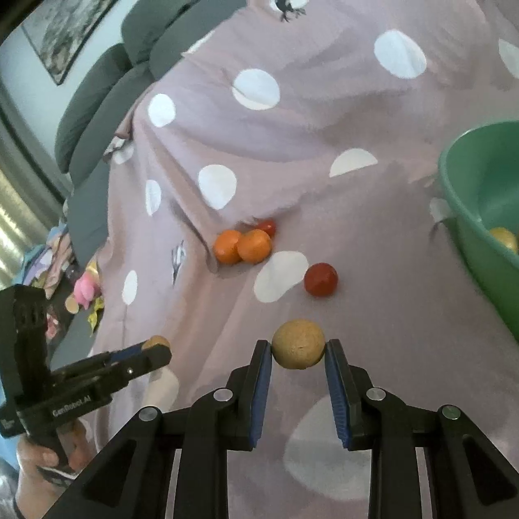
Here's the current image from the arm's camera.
Operator: Tell me how wide the yellow-green fruit @ (298, 342) is. In mm, please.
Robot: approx. 25 millimeters
Operator: What's the grasp width for the red fruit @ (320, 279), in mm?
Robot: approx. 29 millimeters
Operator: The red fruit @ (320, 279) — depth, in mm?
Robot: approx. 205 millimeters
